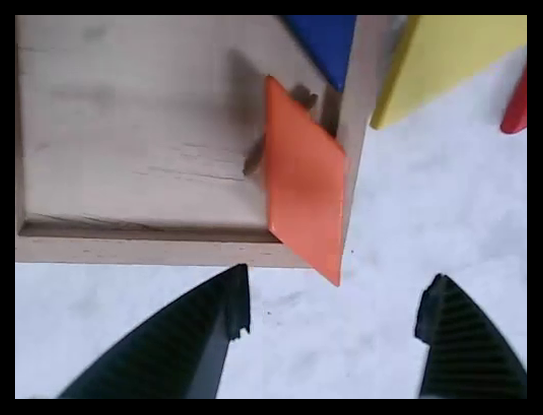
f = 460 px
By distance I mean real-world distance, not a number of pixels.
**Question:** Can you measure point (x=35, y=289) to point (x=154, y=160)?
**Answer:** 6.5 cm

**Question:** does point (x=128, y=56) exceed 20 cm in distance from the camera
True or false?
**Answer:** false

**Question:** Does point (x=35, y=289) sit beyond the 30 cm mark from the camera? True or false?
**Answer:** false

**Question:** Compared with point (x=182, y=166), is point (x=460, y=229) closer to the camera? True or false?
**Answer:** false

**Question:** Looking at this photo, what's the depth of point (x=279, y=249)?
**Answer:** 18.2 cm

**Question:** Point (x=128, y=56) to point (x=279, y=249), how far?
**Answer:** 8.9 cm

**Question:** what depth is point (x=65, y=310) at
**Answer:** 17.2 cm

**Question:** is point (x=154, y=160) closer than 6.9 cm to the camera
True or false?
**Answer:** false

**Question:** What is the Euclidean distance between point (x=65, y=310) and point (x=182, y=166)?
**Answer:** 7.1 cm

